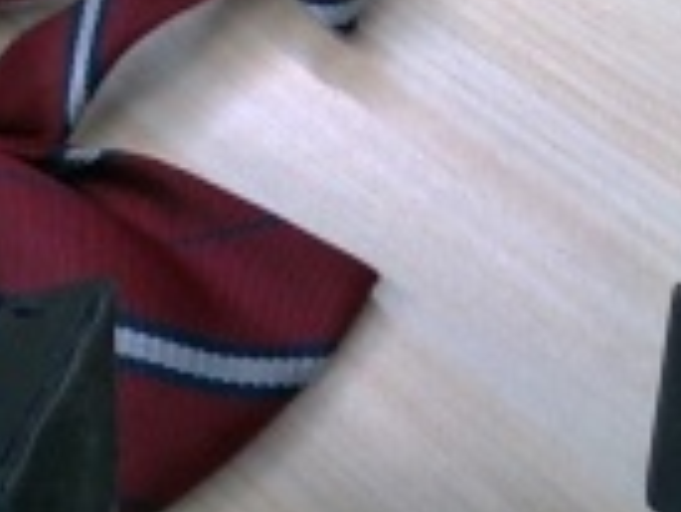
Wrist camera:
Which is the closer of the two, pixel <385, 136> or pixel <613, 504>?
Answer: pixel <613, 504>
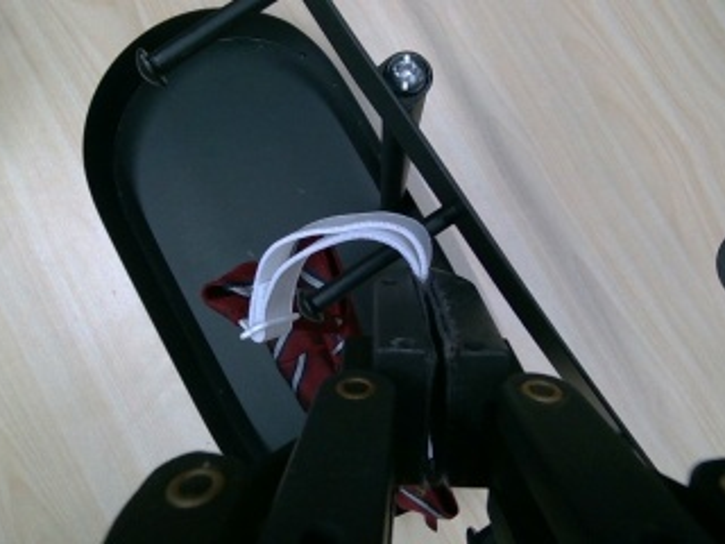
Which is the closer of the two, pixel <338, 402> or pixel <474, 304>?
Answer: pixel <338, 402>
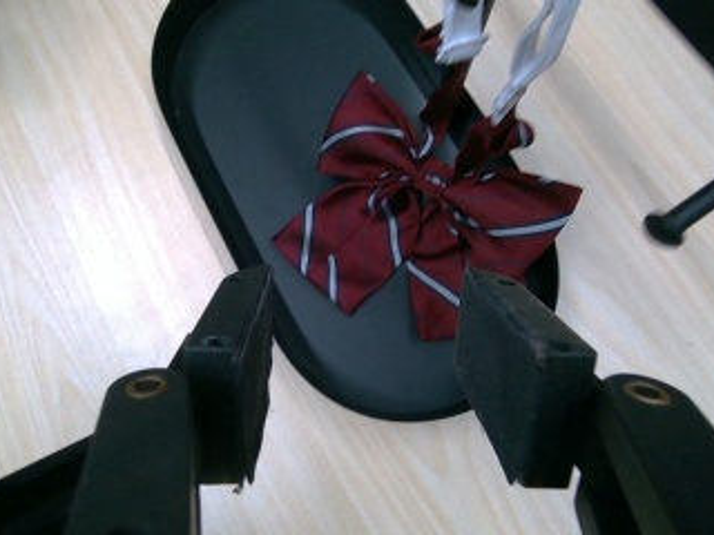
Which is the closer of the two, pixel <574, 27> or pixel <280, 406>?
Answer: pixel <280, 406>
